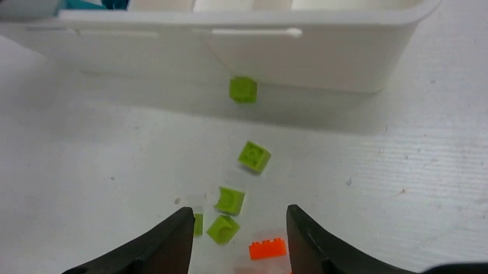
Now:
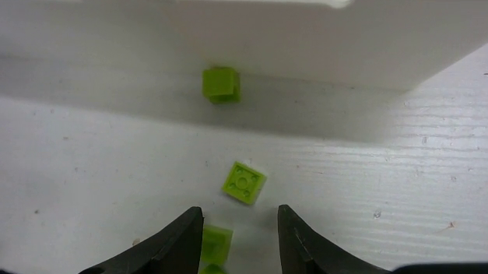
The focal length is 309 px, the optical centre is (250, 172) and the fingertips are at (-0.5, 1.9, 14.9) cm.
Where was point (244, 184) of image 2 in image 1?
[252, 157]
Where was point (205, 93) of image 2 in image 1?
[231, 95]
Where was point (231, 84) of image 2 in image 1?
[248, 89]
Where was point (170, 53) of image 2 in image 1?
[208, 67]
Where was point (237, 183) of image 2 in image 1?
[248, 156]
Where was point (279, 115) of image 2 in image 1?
[283, 112]
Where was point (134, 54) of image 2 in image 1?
[185, 68]
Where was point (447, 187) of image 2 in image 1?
[401, 163]
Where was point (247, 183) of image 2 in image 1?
[255, 156]
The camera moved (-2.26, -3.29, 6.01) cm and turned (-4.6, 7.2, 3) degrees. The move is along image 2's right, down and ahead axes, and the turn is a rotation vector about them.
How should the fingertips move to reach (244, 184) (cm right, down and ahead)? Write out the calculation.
Same point in image 1: (252, 157)
Lens distortion: small
With the camera's turn undone = (252, 157) rotated by (4.6, -7.2, -3) degrees = (211, 133)
Shift in y = 133 - 184 = -51 px
Pixels from centre = 133 - 172 = -39 px
Depth = (focal length · move down - pixels from centre · move ahead) / shift = (309 · (-3.29) - (-39) · 6.01) / (-51) = (-1016.61 - (-234.39)) / (-51) = -782.22 / (-51) = 15.3 cm
Right of the camera = (x - centre x) · depth / focal length = (244 - 250) · 15.3 / 309 = -0.3 cm
Down from the camera = (y - centre y) · depth / focal length = (184 - 172) · 15.3 / 309 = 0.6 cm
Offset = (right, down, depth) - fingertips = (-0.3, 0.6, 15.3) - (-0.5, 1.9, 14.9) = (0.2, -1.3, 0.4) cm
Would closing now pinch that exact spot? maybe
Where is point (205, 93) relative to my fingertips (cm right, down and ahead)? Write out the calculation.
Same point in image 1: (231, 95)
Lens distortion: small, but the point shifts too little to triangulate reliably
Depth by eye ≈ 15.4 cm
Right of the camera = (x - centre x) · depth / focal length = (205 - 250) · 15.4 / 309 = -2.2 cm
Down from the camera = (y - centre y) · depth / focal length = (93 - 172) · 15.4 / 309 = -3.9 cm
Offset = (right, down, depth) - fingertips = (-2.2, -3.9, 15.4) - (-0.5, 1.9, 14.9) = (-1.7, -5.8, 0.5) cm
Would closing now pinch that exact spot? no
